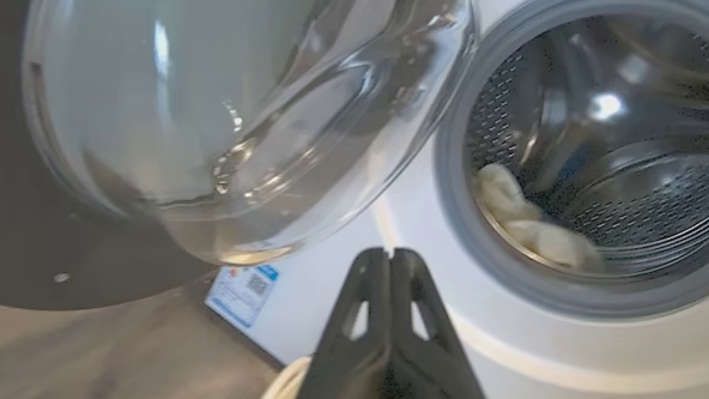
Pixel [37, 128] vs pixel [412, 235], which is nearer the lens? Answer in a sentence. Pixel [37, 128] sits closer.
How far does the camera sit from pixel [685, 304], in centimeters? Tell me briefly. Around 54.9 centimeters.
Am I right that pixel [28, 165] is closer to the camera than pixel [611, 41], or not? Yes.
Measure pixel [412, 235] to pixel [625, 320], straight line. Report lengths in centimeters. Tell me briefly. Best guess: 23.8 centimeters.
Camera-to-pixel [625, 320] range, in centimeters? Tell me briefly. Looks like 58.4 centimeters.
